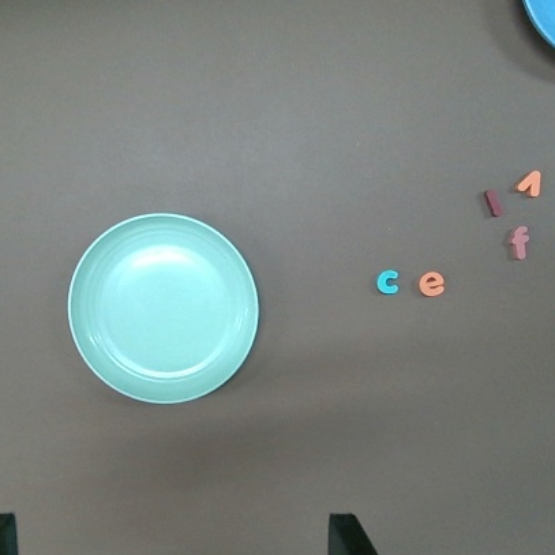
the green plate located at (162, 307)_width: 19.8 cm
